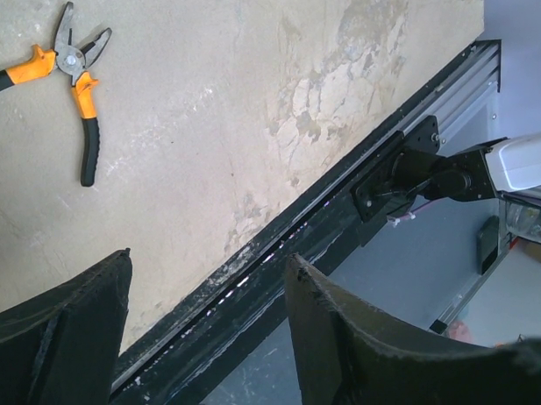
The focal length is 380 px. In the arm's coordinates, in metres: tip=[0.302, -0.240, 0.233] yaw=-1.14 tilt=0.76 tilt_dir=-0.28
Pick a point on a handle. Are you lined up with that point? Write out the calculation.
Handle: at (89, 161)
Going straight down, the gripper lands at: (85, 164)
Offset right in the image: about 0.004 m
Offset up in the image: about 0.001 m
Image right, in the arm's axes = (cos(yaw), sin(yaw)) = (cos(-1.14), sin(-1.14)) = (0.418, -0.909)
Image up, in the arm's axes = (-sin(yaw), cos(yaw)) = (0.909, 0.418)
Move = offset right * image right + offset up * image up = 0.004 * (0.418, -0.909) + 0.001 * (0.909, 0.418) = (0.003, -0.003) m
New position = tip + move = (0.302, -0.240) + (0.003, -0.003) = (0.305, -0.243) m
Length of the move = sqrt(0.003^2 + (-0.003)^2) = 0.004 m
Lined up (within 0.02 m)? 0.004 < 0.02, so yes
